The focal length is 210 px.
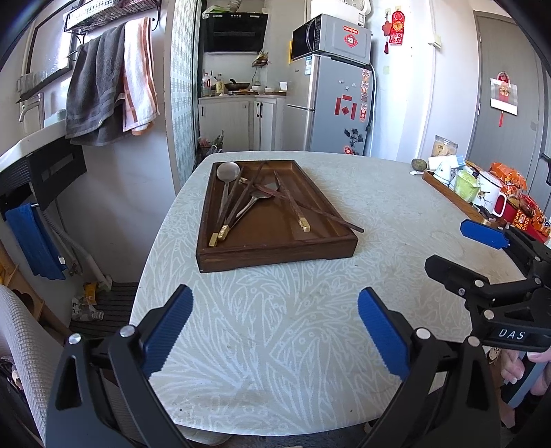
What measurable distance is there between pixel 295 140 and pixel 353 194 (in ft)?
2.93

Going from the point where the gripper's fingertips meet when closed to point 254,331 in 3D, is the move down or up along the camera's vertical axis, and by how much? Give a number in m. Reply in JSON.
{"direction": "down", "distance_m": 0.053}

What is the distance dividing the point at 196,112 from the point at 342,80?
155.6 centimetres

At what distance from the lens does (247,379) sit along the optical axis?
128 mm

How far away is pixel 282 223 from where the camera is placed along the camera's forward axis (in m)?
0.28

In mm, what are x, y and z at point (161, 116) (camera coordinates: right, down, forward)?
(-402, -402, 603)

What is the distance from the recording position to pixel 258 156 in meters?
0.55

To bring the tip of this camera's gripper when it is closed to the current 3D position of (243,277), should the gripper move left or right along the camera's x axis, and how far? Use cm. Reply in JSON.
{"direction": "left", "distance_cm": 3.1}

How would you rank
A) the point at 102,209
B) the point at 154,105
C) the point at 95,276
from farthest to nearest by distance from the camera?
the point at 95,276
the point at 102,209
the point at 154,105

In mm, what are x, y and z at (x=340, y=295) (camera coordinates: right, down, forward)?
(68, 68, 198)

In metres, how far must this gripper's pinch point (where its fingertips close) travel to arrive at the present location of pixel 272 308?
0.07

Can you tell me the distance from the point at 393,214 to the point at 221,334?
0.34m

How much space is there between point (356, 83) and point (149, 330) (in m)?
1.26

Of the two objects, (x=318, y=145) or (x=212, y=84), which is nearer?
(x=318, y=145)

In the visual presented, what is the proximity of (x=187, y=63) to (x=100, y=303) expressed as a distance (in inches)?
66.88

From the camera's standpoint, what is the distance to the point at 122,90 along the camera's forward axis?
0.41 metres

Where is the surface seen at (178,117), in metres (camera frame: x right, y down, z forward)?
(-0.560, -0.656, 1.039)

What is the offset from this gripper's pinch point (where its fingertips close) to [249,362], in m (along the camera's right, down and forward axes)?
(-0.018, 0.069, 0.010)

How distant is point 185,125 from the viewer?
1.24 meters

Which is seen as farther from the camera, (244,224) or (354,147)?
(354,147)

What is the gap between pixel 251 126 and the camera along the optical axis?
6.946 feet

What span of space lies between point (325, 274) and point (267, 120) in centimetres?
158.2

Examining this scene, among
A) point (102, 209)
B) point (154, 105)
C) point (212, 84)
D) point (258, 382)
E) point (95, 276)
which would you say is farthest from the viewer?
point (212, 84)

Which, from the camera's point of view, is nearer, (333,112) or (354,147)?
(333,112)

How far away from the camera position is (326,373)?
0.436 feet

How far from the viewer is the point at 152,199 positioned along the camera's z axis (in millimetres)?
776

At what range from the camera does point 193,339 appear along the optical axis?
15.1 cm
